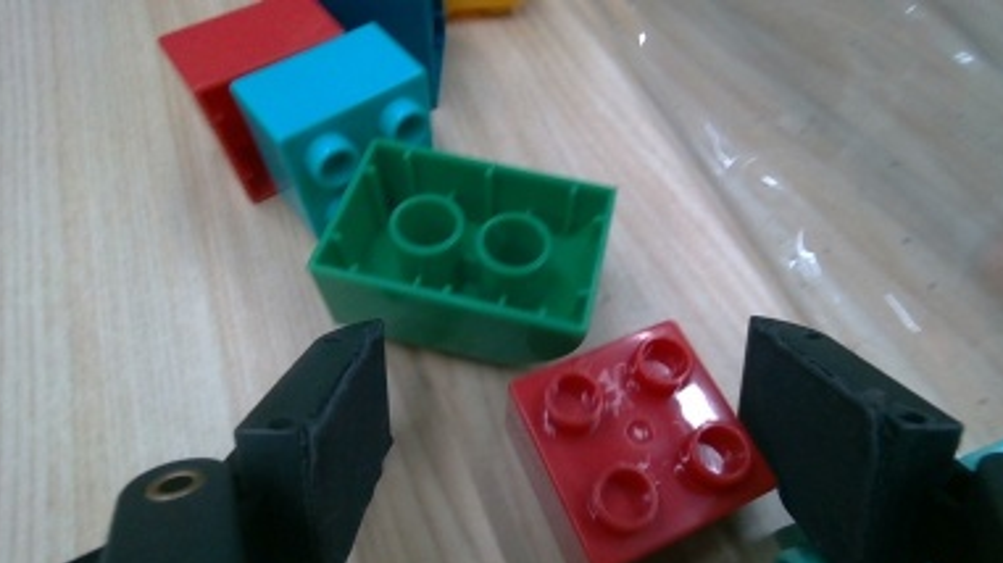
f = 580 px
The z-distance from the camera to the upturned green brick at (x=469, y=272) is 10.6cm.
The span of the red square brick at (x=622, y=456) from edge to edge is 3.0cm.
The estimated depth of the teal brick at (x=333, y=111) from the camera is 10.4cm.
